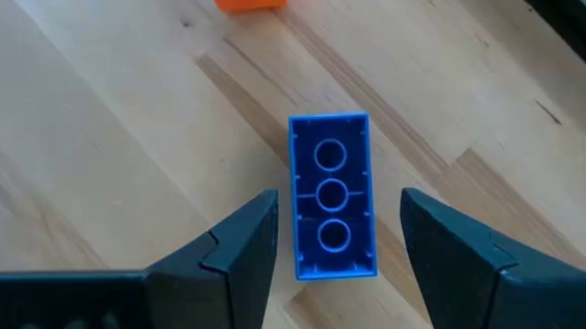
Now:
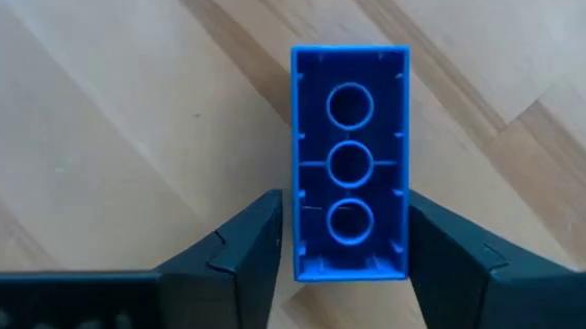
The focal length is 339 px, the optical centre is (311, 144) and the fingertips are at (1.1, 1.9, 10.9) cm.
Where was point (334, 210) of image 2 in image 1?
[322, 228]
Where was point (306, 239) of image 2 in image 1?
[303, 250]
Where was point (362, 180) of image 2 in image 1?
[341, 206]
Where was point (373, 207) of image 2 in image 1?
[349, 225]
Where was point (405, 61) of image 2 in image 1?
[365, 123]
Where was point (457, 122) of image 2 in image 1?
[411, 163]
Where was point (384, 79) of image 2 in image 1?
[352, 136]
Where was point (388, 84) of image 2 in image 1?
[356, 139]
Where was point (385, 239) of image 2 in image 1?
[360, 248]
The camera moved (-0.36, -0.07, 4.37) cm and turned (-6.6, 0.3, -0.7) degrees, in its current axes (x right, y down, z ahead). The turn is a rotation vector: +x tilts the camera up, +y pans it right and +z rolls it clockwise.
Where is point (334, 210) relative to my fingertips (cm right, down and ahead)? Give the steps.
Same point in image 1: (322, 228)
Lens distortion: small
With the camera's turn undone = (322, 228) rotated by (6.6, -0.3, 0.7) degrees = (319, 188)
Parallax in y = 188 - 210 = -22 px
Pixels from centre = 188 - 144 = 44 px
Depth = (focal length * move down - pixels from centre * move ahead) / parallax = (339 * (-0.07) - 44 * 4.37) / (-22) = (-23.73 - 192.28) / (-22) = -216.01 / (-22) = 9.8 cm
Right of the camera = (x - centre x) * depth / focal length = (334 - 311) * 9.8 / 339 = 0.7 cm
Down from the camera = (y - centre y) * depth / focal length = (210 - 144) * 9.8 / 339 = 1.9 cm
Offset = (right, down, depth) - fingertips = (0.7, 1.9, 9.8) - (1.1, 1.9, 10.9) = (-0.4, 0.0, -1.1) cm
Is that point where the fingertips would close? yes
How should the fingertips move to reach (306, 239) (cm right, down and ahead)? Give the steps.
Same point in image 1: (303, 250)
Lens distortion: small
With the camera's turn undone = (303, 250) rotated by (6.6, -0.3, 0.7) degrees = (300, 208)
Parallax in y = 208 - 239 = -31 px
Pixels from centre = 208 - 144 = 64 px
Depth = (focal length * move down - pixels from centre * move ahead) / parallax = (339 * (-0.07) - 64 * 4.37) / (-31) = (-23.73 - 279.68) / (-31) = -303.41 / (-31) = 9.8 cm
Right of the camera = (x - centre x) * depth / focal length = (306 - 311) * 9.8 / 339 = -0.1 cm
Down from the camera = (y - centre y) * depth / focal length = (239 - 144) * 9.8 / 339 = 2.7 cm
Offset = (right, down, depth) - fingertips = (-0.1, 2.7, 9.8) - (1.1, 1.9, 10.9) = (-1.2, 0.8, -1.1) cm
Is that point where the fingertips would close? yes
